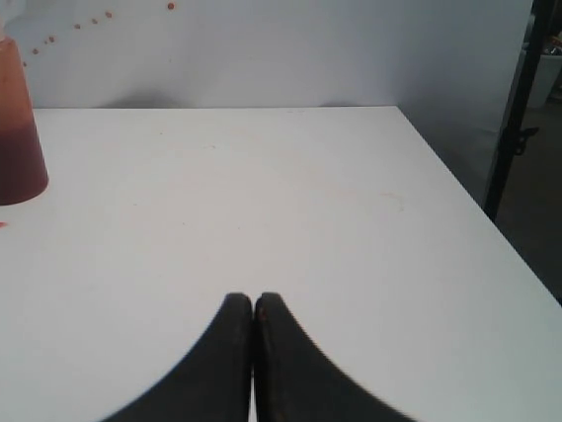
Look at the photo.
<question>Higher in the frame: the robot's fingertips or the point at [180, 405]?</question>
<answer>The robot's fingertips.</answer>
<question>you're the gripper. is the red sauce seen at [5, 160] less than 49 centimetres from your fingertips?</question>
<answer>Yes.</answer>
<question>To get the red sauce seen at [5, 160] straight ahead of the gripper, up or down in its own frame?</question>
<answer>Down.</answer>
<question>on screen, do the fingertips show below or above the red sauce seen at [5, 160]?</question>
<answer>Below.</answer>
